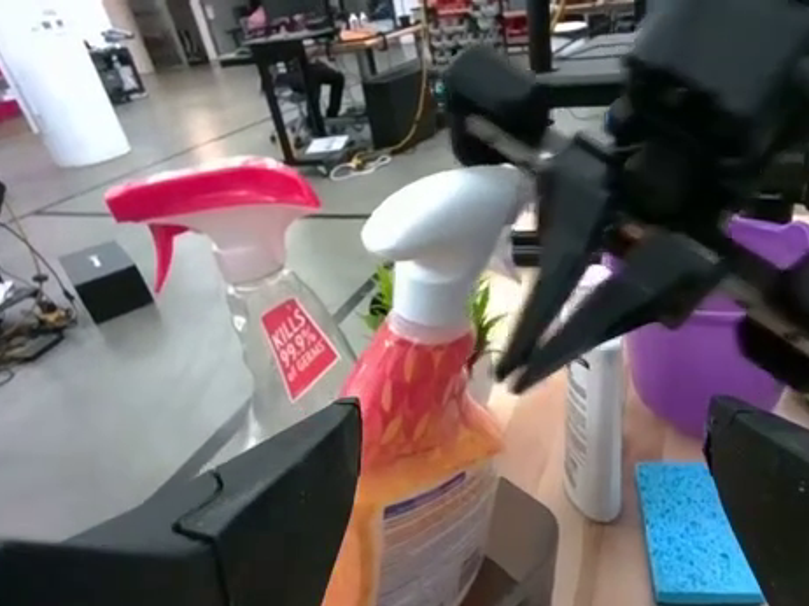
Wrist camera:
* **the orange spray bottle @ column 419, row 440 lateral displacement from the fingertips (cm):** 4 to the left
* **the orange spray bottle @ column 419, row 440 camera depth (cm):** 22
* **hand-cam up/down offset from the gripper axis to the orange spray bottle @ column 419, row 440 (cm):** 6 down
